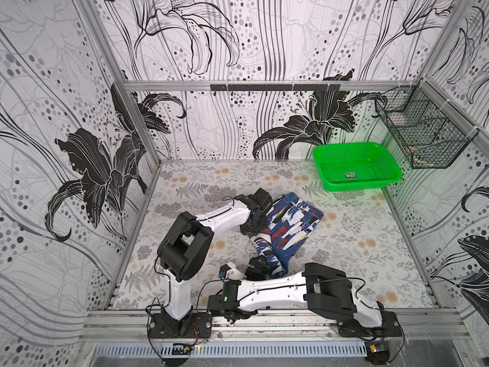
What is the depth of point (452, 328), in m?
0.74
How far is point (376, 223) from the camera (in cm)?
99.7
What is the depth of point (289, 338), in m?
0.74
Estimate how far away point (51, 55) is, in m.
0.62
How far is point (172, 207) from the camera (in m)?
1.05
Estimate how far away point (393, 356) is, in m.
0.69
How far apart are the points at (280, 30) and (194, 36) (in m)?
0.30
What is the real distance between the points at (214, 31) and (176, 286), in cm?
81.5
